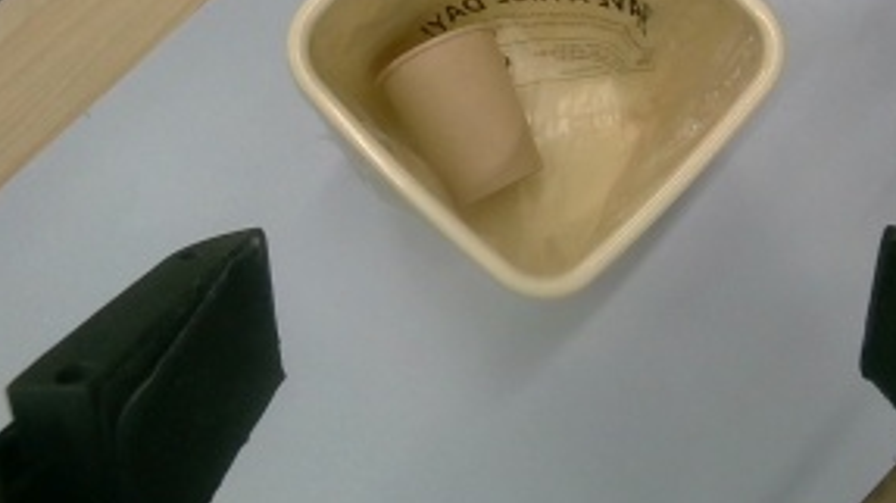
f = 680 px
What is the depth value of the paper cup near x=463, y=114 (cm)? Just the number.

34.4

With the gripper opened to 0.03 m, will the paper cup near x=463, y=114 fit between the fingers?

no

